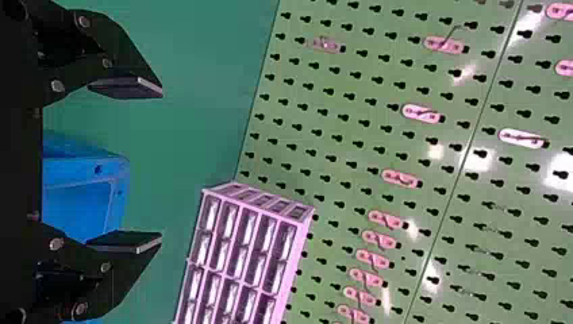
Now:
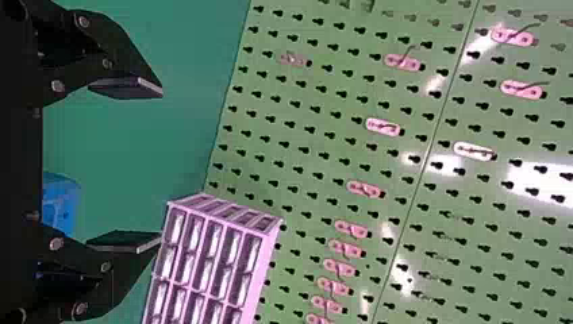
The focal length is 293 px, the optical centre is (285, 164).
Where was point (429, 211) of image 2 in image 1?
[470, 202]
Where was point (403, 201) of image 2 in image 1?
[442, 191]
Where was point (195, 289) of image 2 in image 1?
[229, 276]
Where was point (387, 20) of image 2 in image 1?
[427, 2]
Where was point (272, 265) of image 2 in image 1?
[304, 254]
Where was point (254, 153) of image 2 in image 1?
[286, 142]
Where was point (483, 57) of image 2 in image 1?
[535, 36]
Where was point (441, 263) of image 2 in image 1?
[482, 257]
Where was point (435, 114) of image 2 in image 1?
[480, 99]
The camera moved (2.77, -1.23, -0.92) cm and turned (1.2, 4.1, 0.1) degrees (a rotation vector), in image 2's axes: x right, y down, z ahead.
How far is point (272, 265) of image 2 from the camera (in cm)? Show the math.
In image 1: (304, 254)
Lens distortion: small
Without the rotation = (304, 254) rotated by (-1.2, -4.1, -0.1) degrees = (283, 261)
Shift in x = 283 - 272 = 11 px
Pixels from centre = 283 - 285 = -2 px
Depth = (focal length · move right - pixels from centre · move ahead) / shift = (293 · 2.77 - (-2) · (-0.92)) / 11 = (811.61 - 1.84) / 11 = 809.77 / 11 = 73.6 cm
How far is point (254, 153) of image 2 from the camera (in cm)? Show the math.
In image 1: (286, 142)
Lens distortion: small
Without the rotation = (286, 142) rotated by (-1.2, -4.1, -0.1) degrees = (265, 148)
Shift in x = 265 - 254 = 11 px
Pixels from centre = 265 - 285 = -20 px
Depth = (focal length · move right - pixels from centre · move ahead) / shift = (293 · 2.77 - (-20) · (-0.92)) / 11 = (811.61 - 18.4) / 11 = 793.21 / 11 = 72.1 cm
